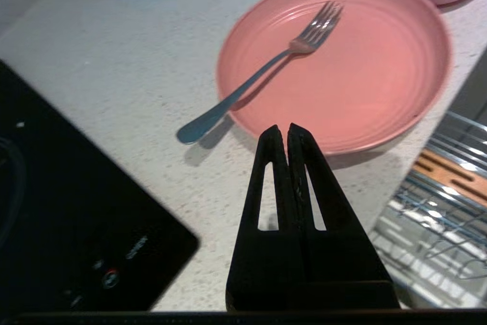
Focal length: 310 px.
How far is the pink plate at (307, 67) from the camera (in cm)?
26.7
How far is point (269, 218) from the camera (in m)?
0.246
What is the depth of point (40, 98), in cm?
36.5
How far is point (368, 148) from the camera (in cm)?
23.0
